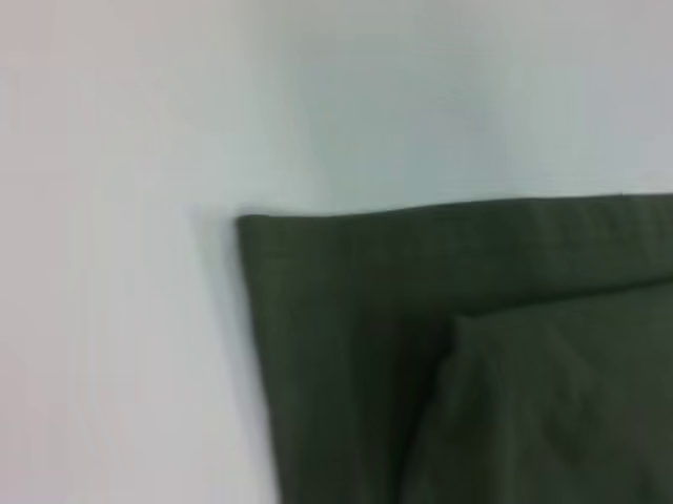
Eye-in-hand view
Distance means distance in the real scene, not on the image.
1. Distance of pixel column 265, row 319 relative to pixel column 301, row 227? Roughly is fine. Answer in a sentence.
A straight line from pixel column 301, row 227 to pixel column 265, row 319 would be 4 centimeters long.
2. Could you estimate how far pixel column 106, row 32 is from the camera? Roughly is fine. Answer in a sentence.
Judging by eye, pixel column 106, row 32 is 22 centimeters from the camera.
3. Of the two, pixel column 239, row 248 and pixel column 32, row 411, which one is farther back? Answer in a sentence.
Looking at pixel column 239, row 248 and pixel column 32, row 411, the one further back is pixel column 239, row 248.
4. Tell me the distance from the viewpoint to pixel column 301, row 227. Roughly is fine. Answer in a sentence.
Measured from the camera, pixel column 301, row 227 is 23 centimeters away.
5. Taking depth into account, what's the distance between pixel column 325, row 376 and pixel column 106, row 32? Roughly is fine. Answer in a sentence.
The actual distance between pixel column 325, row 376 and pixel column 106, row 32 is close to 14 centimeters.
